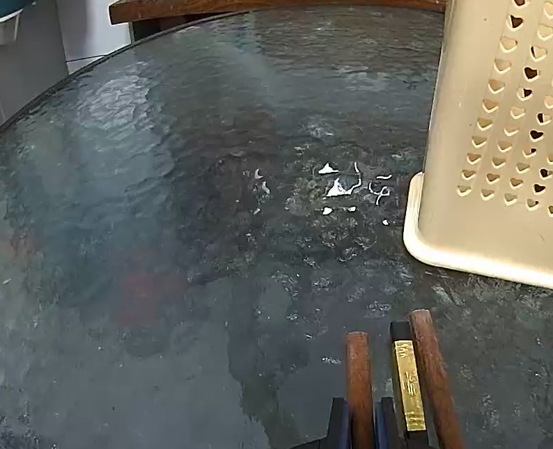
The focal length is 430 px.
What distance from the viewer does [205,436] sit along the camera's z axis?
0.400ft

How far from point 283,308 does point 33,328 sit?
0.109 metres

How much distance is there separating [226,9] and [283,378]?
0.620 m

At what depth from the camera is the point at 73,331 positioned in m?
0.156

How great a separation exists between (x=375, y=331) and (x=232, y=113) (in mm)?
180

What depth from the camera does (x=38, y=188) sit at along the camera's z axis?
0.232 m

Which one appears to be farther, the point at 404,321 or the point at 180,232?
the point at 180,232

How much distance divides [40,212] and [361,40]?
31.5 cm

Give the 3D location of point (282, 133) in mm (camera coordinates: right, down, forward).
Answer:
(2, -54, 249)

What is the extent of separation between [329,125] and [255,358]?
0.159 m

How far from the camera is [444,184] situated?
14.2 centimetres

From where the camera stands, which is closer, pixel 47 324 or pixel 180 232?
pixel 47 324

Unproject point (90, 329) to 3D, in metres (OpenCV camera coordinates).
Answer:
(-0.076, 0.038, 0.156)

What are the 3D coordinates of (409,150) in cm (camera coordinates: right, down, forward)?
(7.3, -4.4, 23.1)

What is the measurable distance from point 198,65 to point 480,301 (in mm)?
294

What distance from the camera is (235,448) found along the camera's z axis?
0.118m

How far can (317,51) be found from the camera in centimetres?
35.5

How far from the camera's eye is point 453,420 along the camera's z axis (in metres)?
0.112

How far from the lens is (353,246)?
6.98 inches

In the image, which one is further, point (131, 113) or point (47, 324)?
point (131, 113)

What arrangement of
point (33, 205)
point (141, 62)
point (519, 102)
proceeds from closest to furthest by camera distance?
1. point (519, 102)
2. point (33, 205)
3. point (141, 62)

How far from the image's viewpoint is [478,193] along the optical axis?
13.9 cm

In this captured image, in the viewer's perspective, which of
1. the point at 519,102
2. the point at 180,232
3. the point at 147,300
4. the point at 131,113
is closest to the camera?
the point at 519,102
